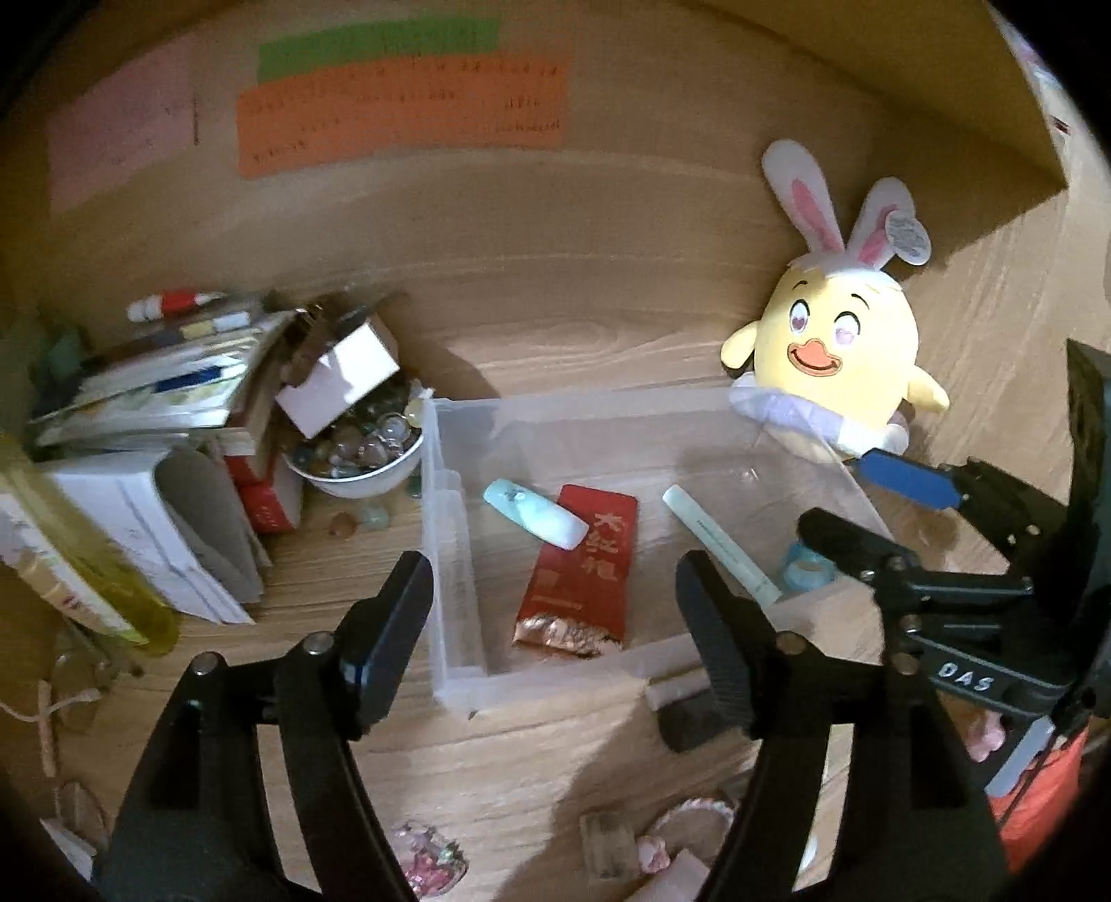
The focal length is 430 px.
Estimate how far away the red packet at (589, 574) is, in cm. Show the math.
Actual span ≈ 5.4 cm
Edges: (535, 564), (627, 581)
Span in pixels = √((627 - 535)² + (581 - 564)²) = 94 px
Distance = focal length · actual span / span in pixels = 430 · 5.4 / 94 = 24.7 cm
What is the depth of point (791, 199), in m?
0.271
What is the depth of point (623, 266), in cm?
30.8
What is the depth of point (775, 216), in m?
0.303
